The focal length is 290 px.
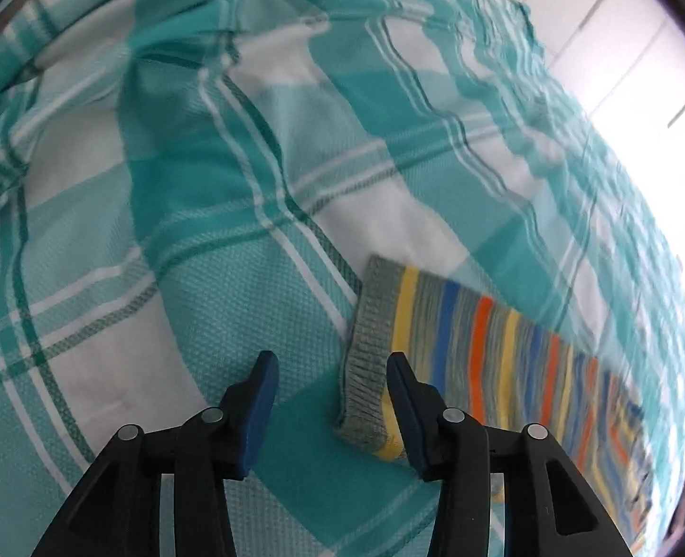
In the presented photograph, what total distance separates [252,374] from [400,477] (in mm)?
85

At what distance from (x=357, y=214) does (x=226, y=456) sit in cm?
13.8

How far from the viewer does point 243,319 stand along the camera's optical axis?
12.2cm

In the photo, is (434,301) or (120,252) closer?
(120,252)

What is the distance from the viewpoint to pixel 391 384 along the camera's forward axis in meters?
0.103

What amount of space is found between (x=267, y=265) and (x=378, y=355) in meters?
0.068

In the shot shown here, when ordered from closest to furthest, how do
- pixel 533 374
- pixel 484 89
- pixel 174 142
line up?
pixel 174 142, pixel 533 374, pixel 484 89

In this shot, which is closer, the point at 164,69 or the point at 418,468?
the point at 418,468

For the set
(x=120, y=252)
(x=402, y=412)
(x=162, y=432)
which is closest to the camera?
(x=162, y=432)

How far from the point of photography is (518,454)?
0.061m

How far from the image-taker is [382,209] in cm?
17.0

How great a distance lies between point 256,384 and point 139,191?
0.397 feet

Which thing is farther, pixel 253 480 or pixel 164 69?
pixel 164 69

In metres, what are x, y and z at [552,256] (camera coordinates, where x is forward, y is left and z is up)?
(0.211, -0.188, 0.020)

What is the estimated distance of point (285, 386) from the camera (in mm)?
116

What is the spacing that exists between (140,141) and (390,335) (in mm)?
180

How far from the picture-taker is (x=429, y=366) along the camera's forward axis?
139 mm

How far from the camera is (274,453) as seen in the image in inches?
4.04

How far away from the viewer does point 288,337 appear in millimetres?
126

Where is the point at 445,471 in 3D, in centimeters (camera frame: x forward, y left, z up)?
(6.1, -2.8, -5.0)

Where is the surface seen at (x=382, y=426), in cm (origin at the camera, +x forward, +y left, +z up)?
(11.6, -1.8, -6.5)

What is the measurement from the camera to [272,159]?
157 millimetres

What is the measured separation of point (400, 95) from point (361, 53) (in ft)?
0.166
